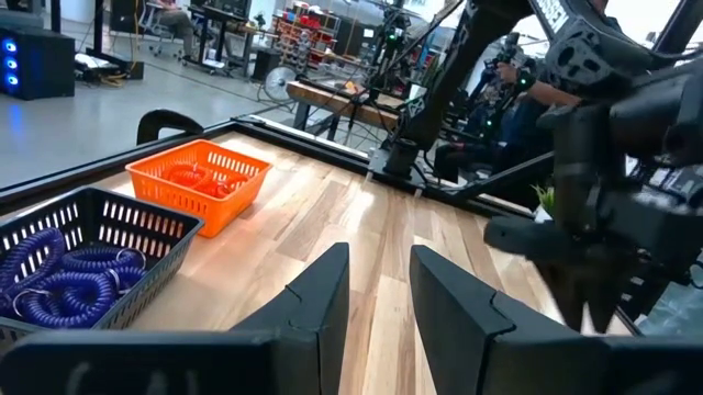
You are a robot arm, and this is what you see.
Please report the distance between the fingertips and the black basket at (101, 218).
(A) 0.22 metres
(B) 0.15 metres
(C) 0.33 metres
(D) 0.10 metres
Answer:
(C)
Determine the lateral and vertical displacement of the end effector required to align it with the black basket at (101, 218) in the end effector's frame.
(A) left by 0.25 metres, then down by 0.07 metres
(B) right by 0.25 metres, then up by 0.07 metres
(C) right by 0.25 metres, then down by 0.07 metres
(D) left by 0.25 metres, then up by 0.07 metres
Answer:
(A)
